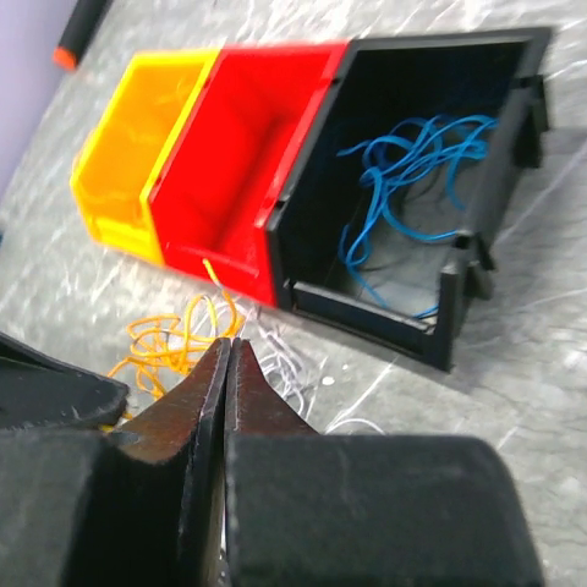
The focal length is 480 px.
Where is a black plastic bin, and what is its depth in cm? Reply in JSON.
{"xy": [390, 80], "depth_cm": 31.9}
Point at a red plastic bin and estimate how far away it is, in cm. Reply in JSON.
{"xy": [213, 196], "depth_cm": 41.1}
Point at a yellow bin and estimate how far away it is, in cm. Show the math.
Location: (121, 159)
Edge pixels: (110, 245), (161, 52)
Size in pixels = sqrt((161 - 110)^2 + (245 - 52)^2) = 200 px
Actual size ≈ 18.2 cm
Distance from the camera = focal length * actual size / size in pixels = 480 * 18.2 / 200 = 43.7 cm
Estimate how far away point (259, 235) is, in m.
0.305
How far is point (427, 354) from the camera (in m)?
0.261
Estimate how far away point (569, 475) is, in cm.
23.9
